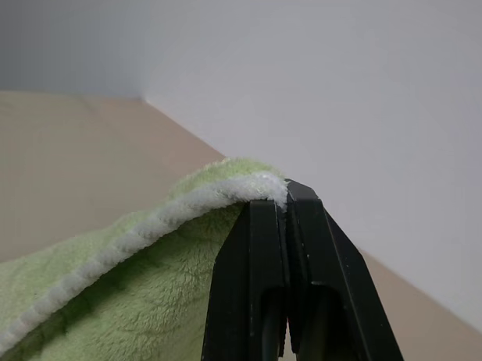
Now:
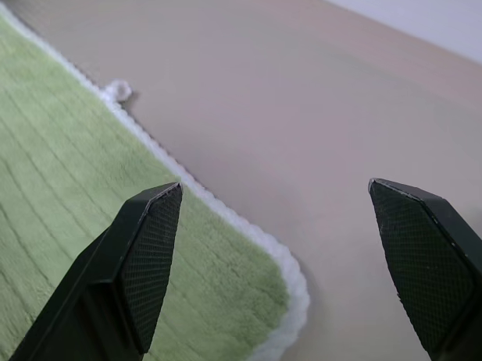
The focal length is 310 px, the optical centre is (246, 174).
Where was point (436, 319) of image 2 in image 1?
on the gripper
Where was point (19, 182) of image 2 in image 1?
out of view
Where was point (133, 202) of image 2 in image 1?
on the gripper
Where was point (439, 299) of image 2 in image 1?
on the gripper
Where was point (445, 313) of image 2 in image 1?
on the gripper
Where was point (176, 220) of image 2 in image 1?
on the gripper
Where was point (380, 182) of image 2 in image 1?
on the gripper
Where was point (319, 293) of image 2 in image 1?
out of view
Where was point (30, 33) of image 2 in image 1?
out of view
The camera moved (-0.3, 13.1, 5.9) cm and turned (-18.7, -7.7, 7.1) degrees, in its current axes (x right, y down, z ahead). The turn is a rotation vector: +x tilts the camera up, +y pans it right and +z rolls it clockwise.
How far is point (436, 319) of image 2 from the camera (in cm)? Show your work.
Same point in image 1: it moves with the camera, so can't triangulate
Depth: about 6.7 cm
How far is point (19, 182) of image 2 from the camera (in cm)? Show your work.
Same point in image 1: out of view, so can't triangulate
Depth: about 17.7 cm
